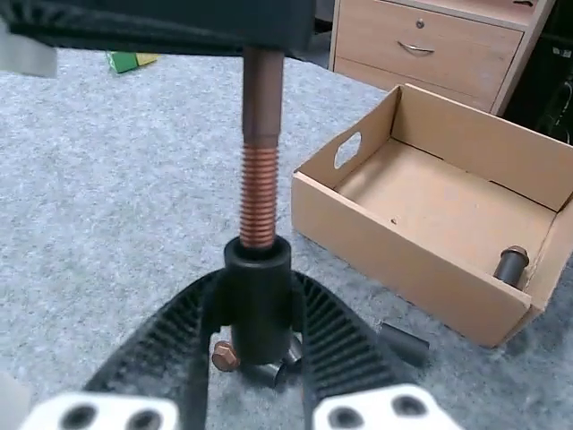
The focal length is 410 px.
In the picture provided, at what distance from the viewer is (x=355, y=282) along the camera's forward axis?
1.055 feet

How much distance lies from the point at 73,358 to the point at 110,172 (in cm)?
19.7

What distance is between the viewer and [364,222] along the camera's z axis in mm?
293

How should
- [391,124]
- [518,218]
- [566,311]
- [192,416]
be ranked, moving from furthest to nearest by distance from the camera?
[391,124] → [518,218] → [566,311] → [192,416]

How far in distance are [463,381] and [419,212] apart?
0.147m

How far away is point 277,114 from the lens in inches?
4.12

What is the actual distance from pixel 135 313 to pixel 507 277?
283 millimetres

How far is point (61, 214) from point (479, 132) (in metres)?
0.401

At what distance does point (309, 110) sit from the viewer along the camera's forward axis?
0.474 meters

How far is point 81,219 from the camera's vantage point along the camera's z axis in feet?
1.249

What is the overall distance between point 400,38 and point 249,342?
1.354m

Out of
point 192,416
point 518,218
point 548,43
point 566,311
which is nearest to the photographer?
point 192,416

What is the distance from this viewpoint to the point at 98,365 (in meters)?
0.288

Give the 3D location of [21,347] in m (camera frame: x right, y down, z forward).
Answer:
(-0.189, 0.100, 0.298)

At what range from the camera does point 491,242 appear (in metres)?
0.343

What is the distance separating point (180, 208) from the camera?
1.261 ft

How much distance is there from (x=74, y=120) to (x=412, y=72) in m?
1.128

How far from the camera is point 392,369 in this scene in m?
0.086

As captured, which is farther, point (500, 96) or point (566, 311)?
point (500, 96)

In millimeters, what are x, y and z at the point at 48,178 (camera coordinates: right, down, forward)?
(-238, -32, 420)

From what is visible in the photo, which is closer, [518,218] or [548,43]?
[518,218]

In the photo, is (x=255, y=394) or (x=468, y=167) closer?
(x=255, y=394)

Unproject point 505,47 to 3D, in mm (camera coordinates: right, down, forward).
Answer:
(613, -444, 1114)
